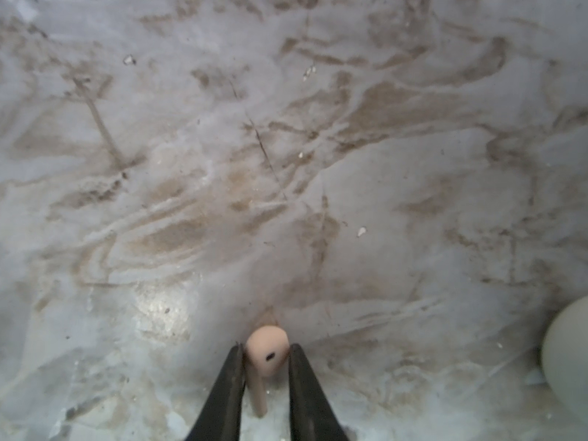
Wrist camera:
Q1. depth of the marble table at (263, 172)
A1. I'd say 3.6in.

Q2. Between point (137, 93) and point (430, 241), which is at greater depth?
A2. Point (430, 241), I'd say.

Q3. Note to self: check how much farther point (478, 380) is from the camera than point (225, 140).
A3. Something like 1.0in.

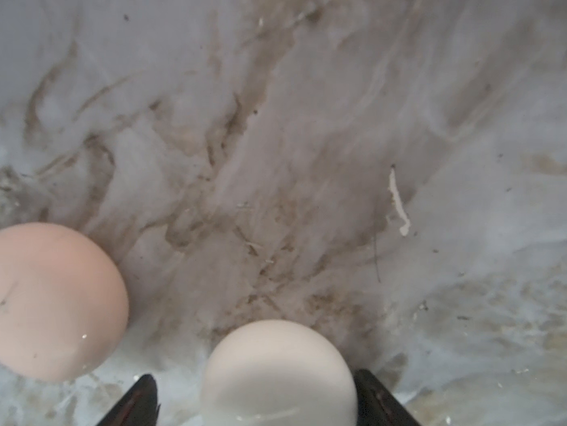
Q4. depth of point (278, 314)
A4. I'd say 3.6in.

